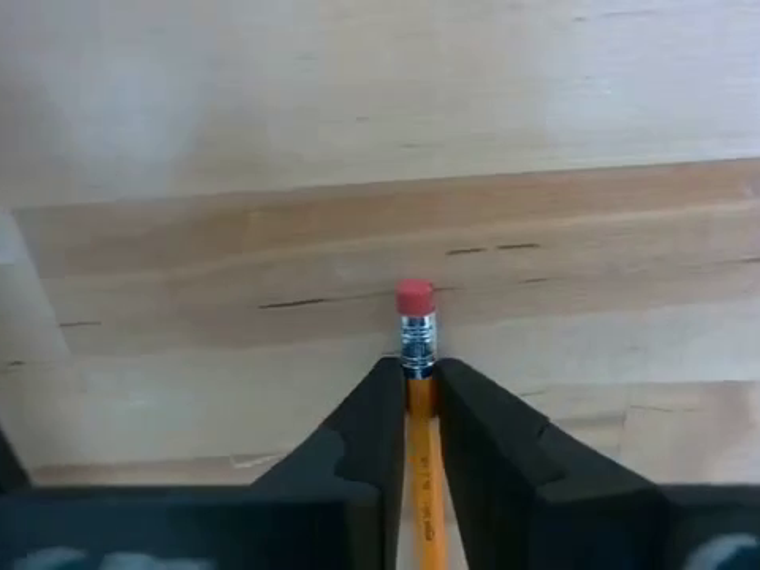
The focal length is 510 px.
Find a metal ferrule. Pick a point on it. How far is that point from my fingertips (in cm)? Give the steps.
Where the fingertips would meet: at (421, 379), depth ≈ 11.0 cm
Metal ferrule: at (417, 325), depth ≈ 9.9 cm
Forward = object depth - fingertip depth = 9.9 - 11.0 = -1.1 cm
Right of the fingertips ≈ -0.2 cm
Down from the fingertips ≈ -1.2 cm
Straight-line distance = √(forward² + right² + down²) = √((-1.1)² + (-0.2)² + (-1.2)²) = 1.6 cm
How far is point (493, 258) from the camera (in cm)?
9.6
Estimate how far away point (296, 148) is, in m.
0.091
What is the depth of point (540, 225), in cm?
9.2
